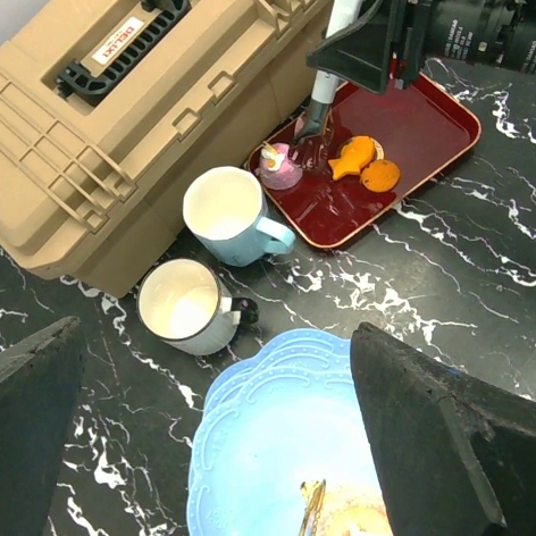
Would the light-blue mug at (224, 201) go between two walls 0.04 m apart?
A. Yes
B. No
B.
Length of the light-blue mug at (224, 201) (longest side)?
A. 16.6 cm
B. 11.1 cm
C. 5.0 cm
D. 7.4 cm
B.
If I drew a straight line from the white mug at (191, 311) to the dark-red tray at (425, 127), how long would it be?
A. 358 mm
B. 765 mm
A.
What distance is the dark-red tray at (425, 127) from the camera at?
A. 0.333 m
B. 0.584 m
B.
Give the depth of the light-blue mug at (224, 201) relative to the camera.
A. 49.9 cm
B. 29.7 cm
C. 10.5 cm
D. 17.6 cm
A.
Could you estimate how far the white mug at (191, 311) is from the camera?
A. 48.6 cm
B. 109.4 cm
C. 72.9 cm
A.
